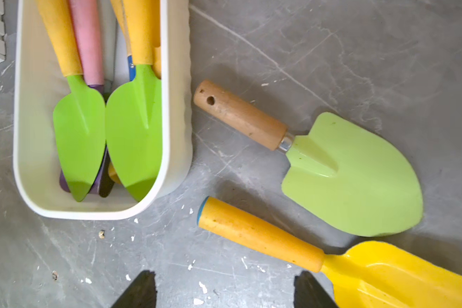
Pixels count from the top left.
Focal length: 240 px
Is the pale green trowel located at x=350, y=178 beyond where the jaws end up after a 0.05 metres advance along their pointing direction? (Y/N)

Y

so is the wooden handle located at x=266, y=130 left of the tool tip or what
(Y/N)

N

What lateral offset do the fingertips have to make up to be aligned with the white glossy rounded storage box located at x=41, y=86 (m)? A rough figure will do.

Left 0.18 metres

For the next grasp on the pale green trowel located at x=350, y=178, shift left or shift right?

Right

